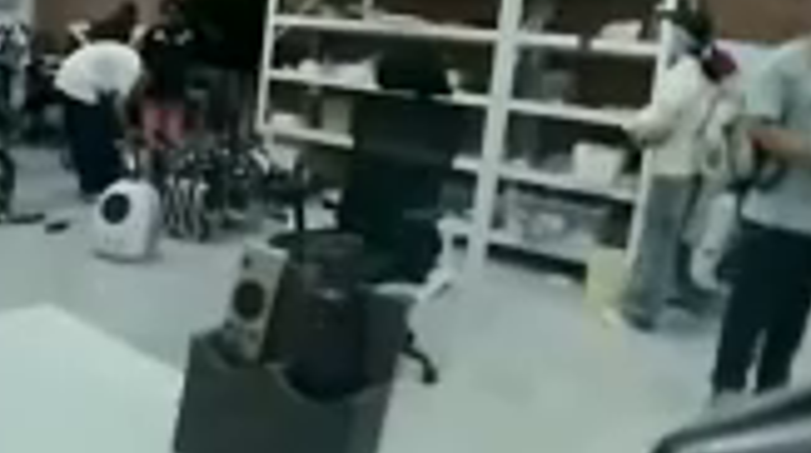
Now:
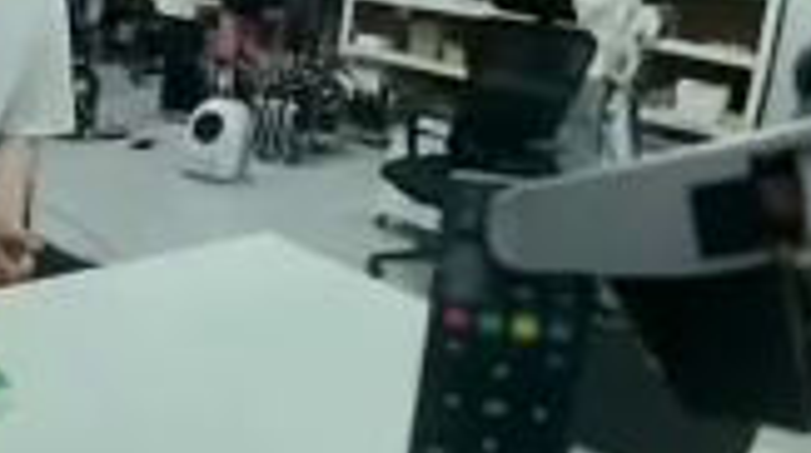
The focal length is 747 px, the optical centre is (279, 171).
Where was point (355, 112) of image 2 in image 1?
[267, 188]
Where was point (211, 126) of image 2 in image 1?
[119, 207]
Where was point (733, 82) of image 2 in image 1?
[628, 144]
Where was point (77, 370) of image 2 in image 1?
out of view
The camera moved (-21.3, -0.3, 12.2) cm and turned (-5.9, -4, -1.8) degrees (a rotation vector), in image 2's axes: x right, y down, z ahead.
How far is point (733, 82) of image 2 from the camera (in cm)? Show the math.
In image 1: (628, 144)
Lens distortion: too large to triangulate
Estimated depth ≈ 387.2 cm
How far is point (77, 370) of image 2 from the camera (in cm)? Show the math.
In image 1: out of view, so can't triangulate
Estimated depth ≈ 49.4 cm
